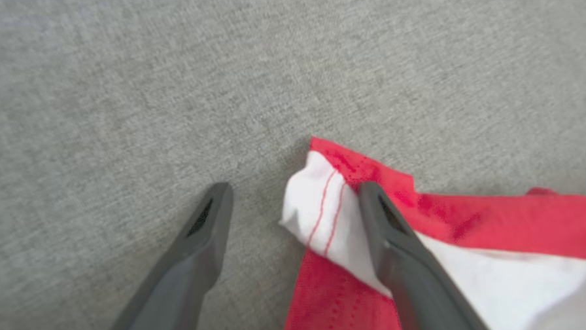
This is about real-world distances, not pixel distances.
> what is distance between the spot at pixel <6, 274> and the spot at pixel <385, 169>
The distance separating the spot at pixel <6, 274> and the spot at pixel <385, 169> is roughly 103 millimeters.
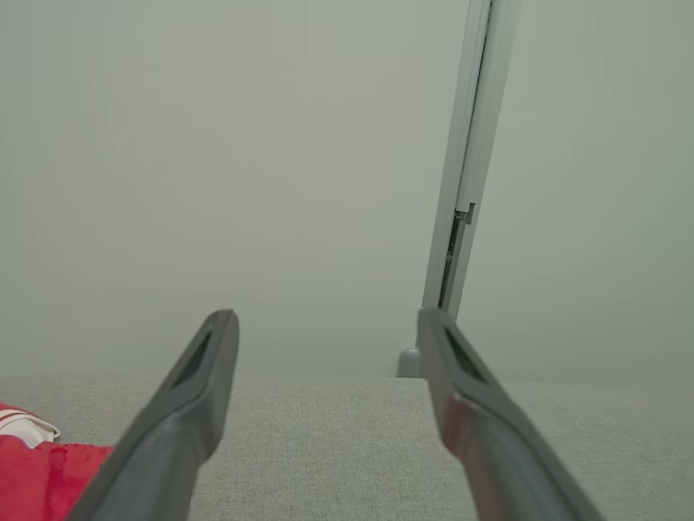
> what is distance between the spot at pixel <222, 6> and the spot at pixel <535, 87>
The distance separating the spot at pixel <222, 6> and the spot at pixel <535, 87> is roughly 460 millimeters.
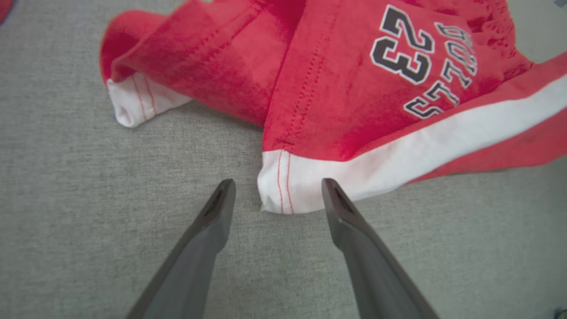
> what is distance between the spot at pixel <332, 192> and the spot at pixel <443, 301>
The distance separating the spot at pixel <332, 192> and the spot at pixel <443, 301> is roughly 114 millimeters.
